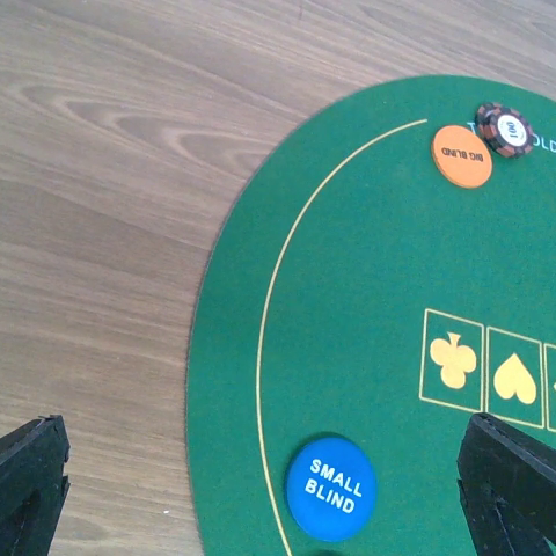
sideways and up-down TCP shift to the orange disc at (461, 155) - 14 cm to the right, then 2 cm up.
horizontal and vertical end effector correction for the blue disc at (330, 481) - 4 cm to the right, then 11 cm down.
